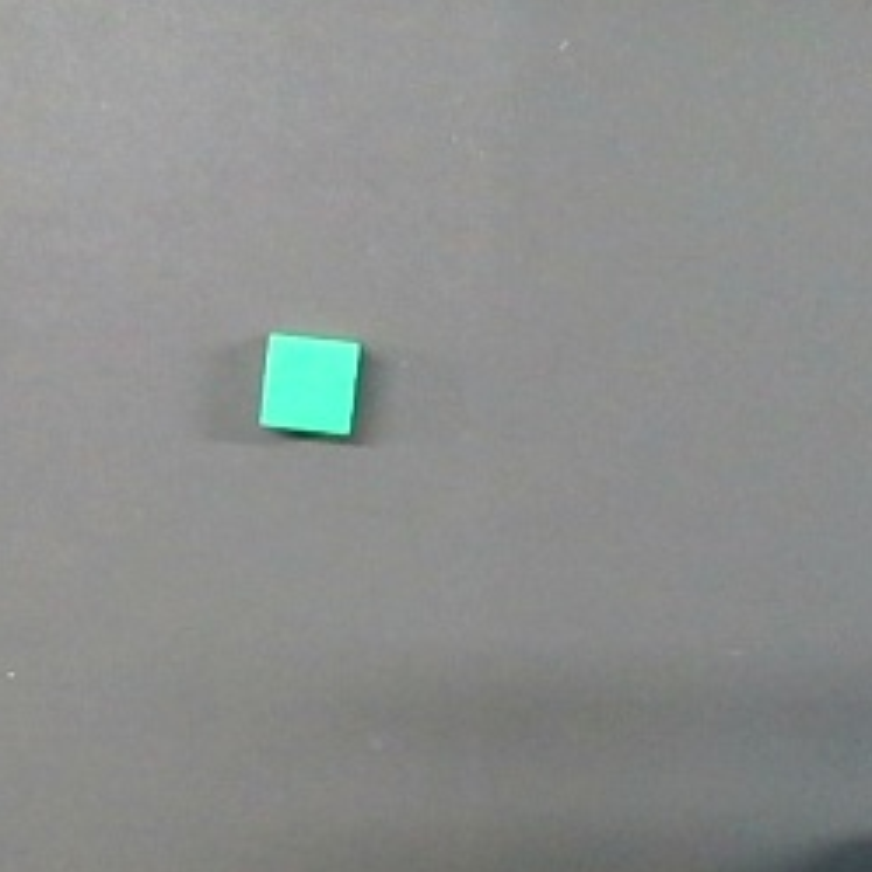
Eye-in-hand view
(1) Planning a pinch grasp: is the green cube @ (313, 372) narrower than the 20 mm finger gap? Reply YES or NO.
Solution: NO
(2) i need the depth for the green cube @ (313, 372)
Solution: roughly 524 mm
